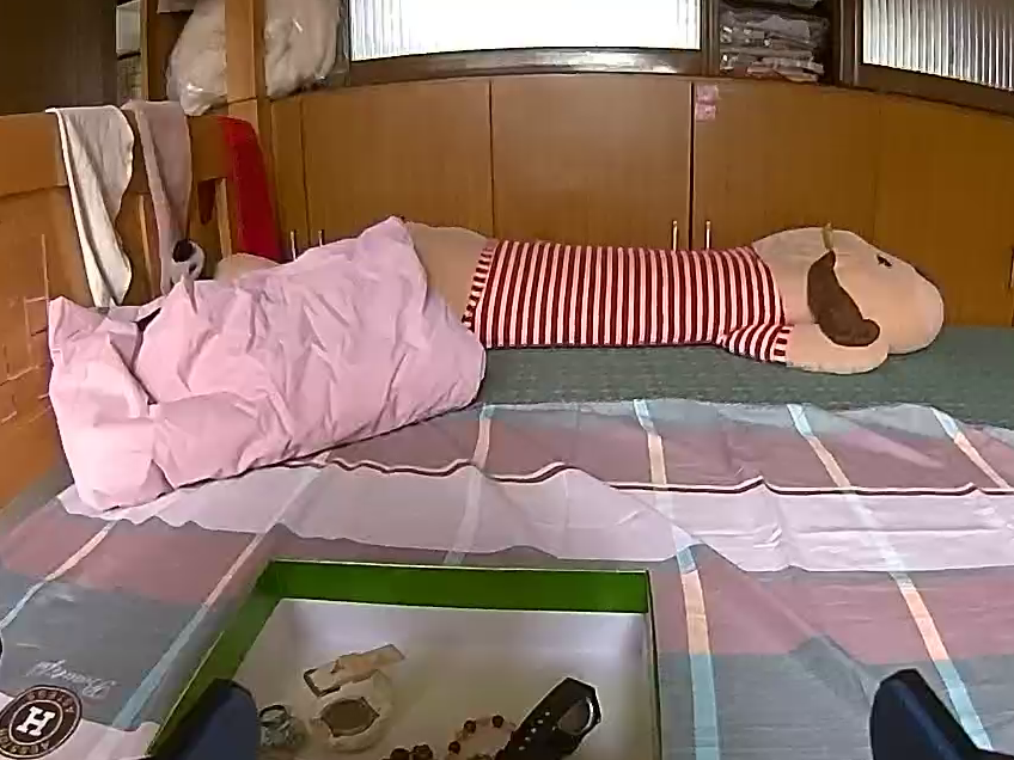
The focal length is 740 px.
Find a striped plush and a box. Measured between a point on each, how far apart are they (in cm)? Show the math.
Striped plush: at (531, 295), depth ≈ 119.3 cm
Box: at (484, 641), depth ≈ 51.7 cm
Offset across the image ≈ 41.1 cm
Depth offset = 119.3 - 51.7 = 67.6 cm
Straight-line distance = √(offset across the image² + depth offset²) = √(41.1² + 67.6²) = 79.1 cm
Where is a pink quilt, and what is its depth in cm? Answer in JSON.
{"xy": [325, 349], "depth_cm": 84.0}
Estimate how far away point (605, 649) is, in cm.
51.4
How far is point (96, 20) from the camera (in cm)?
194.2
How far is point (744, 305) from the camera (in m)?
1.167
